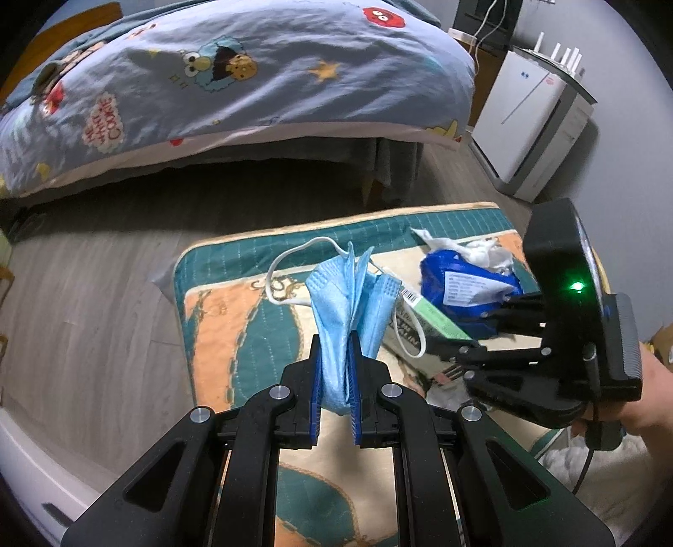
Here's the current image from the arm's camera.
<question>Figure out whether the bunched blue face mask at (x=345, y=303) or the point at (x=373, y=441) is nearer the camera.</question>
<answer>The point at (x=373, y=441).</answer>
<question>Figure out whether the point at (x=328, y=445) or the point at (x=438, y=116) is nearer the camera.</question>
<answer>The point at (x=328, y=445).</answer>
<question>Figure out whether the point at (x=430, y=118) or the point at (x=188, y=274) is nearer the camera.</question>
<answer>The point at (x=188, y=274).</answer>
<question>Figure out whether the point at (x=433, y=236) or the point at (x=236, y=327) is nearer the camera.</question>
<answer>The point at (x=236, y=327).</answer>
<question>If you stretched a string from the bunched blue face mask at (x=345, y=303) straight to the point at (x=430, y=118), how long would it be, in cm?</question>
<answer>40.4 centimetres.</answer>
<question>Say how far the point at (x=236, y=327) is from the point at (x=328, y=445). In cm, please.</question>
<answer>14.7 centimetres.</answer>
